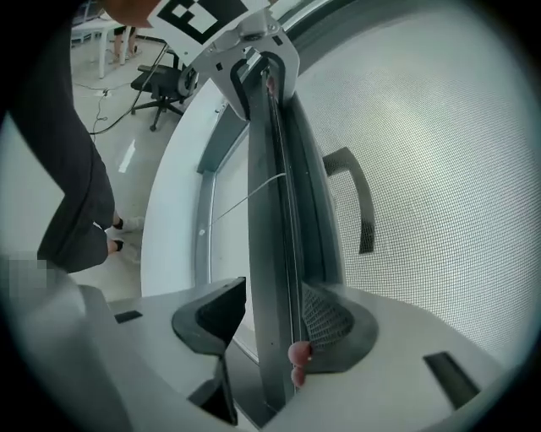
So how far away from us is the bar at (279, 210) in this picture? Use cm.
About 13.7 centimeters from the camera.
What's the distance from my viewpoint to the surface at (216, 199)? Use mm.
Maybe 664 millimeters.
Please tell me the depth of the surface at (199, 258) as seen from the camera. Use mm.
It's roughly 605 millimeters from the lens.
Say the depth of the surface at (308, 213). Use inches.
Approximately 5.0 inches.
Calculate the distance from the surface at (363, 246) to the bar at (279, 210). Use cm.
Estimated: 10.4 centimeters.
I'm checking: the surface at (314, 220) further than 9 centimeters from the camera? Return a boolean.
True
